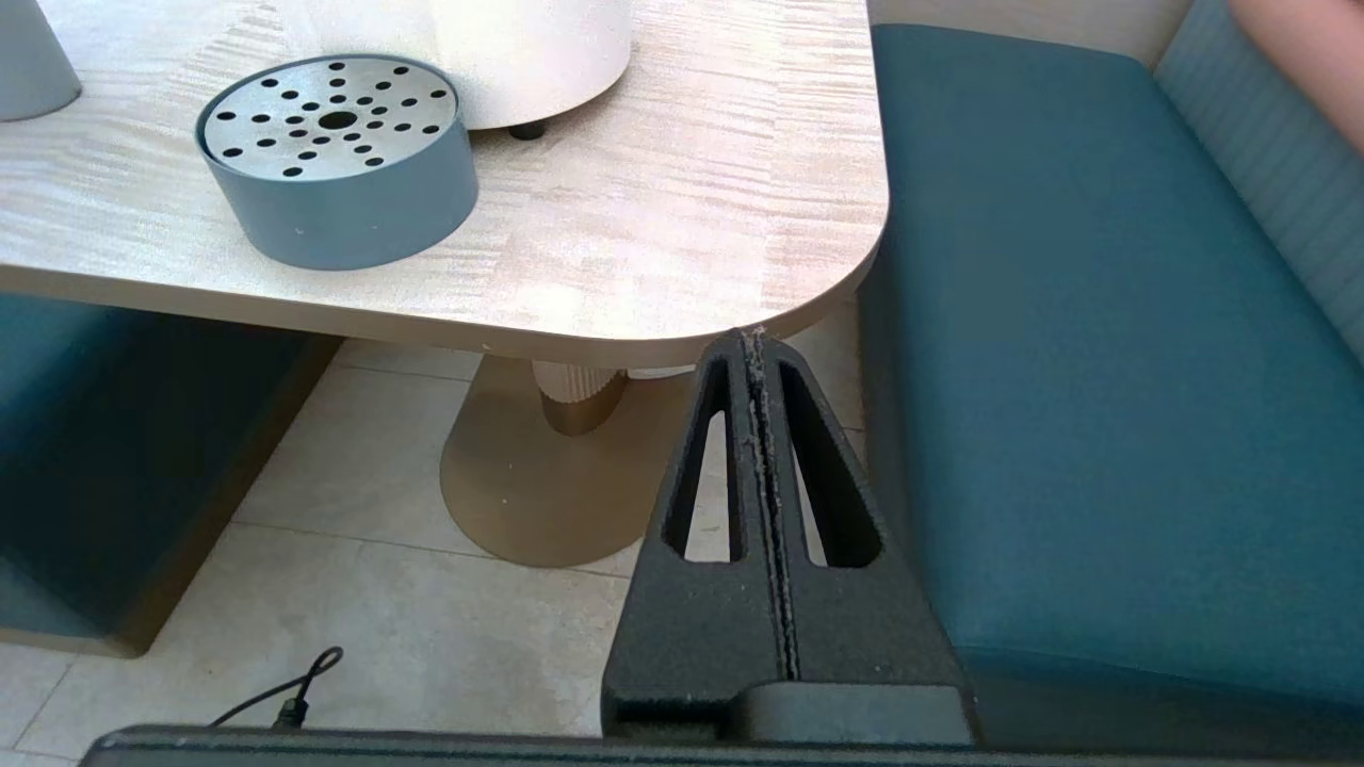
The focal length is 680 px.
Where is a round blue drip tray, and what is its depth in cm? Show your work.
Position in the image: (339, 160)
Endpoints: (222, 189), (466, 135)
Apparent size = √((466 - 222)² + (189 - 135)²) = 250 px
True size ≈ 11.1 cm
Depth = focal length · true size / apparent size = 680 · 11.1 / 250 = 30.2 cm
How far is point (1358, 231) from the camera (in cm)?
82.0
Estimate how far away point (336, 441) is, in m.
1.122
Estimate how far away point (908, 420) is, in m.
0.693
